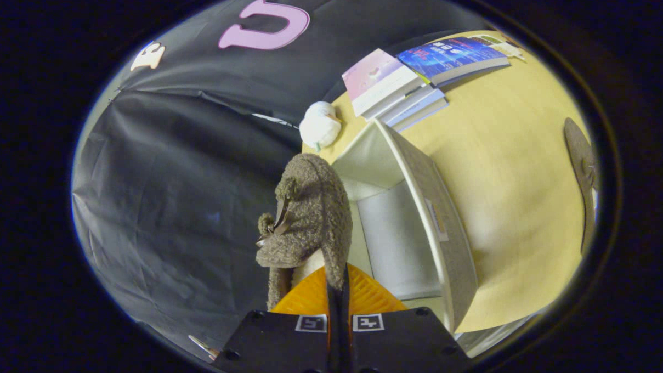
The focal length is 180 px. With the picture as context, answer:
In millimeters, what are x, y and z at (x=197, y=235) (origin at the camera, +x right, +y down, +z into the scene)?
(-475, 183, 479)

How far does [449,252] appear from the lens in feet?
0.401

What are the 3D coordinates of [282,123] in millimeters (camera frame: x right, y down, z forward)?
(-257, -383, 870)

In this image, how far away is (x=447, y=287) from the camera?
9.1 cm

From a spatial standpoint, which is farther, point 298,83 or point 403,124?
point 298,83

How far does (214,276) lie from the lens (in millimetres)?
459

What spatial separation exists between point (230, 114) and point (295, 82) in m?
0.340

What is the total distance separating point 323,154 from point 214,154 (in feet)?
1.458

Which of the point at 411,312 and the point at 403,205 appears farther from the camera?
the point at 403,205

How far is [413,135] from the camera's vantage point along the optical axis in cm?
33.7

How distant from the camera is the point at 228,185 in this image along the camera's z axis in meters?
0.610

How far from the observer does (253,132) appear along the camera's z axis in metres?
0.745

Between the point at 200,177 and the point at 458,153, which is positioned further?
the point at 200,177

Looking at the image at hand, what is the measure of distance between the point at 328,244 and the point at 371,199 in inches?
10.70

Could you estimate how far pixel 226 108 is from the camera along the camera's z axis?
2.196 feet

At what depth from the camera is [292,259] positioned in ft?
0.390

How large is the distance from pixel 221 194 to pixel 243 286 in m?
0.404

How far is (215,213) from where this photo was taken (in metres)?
0.550

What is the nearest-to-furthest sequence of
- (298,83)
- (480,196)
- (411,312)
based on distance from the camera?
1. (411,312)
2. (480,196)
3. (298,83)

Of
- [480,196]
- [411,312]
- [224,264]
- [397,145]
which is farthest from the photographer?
[224,264]

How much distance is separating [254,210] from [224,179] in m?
0.183

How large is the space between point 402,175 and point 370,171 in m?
0.070

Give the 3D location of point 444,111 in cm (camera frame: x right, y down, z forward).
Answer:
(22.7, -18.3, 28.5)
